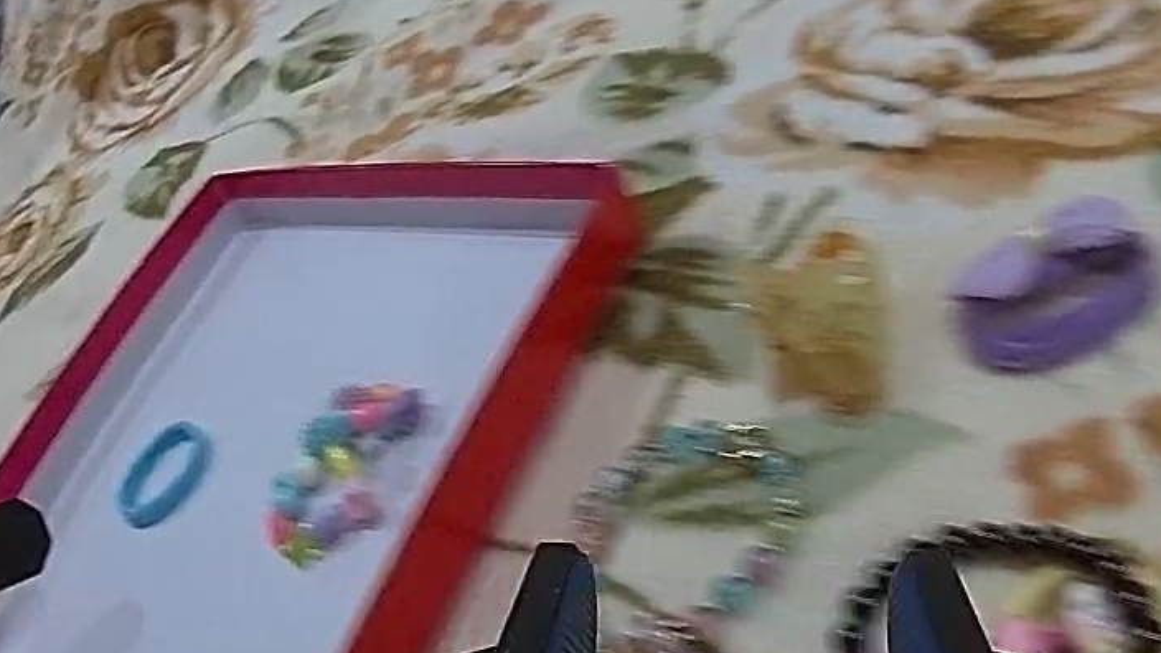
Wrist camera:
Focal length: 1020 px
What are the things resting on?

They are resting on a surface covered with light-coloured printed fabric.

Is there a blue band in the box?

Yes, there is.

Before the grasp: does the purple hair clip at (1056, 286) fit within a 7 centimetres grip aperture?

yep

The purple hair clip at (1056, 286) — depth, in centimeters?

22.9 centimetres

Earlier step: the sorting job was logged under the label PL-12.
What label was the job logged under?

The job was logged under the label PL-12.

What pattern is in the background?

It has a print of large flowers and green leaves.

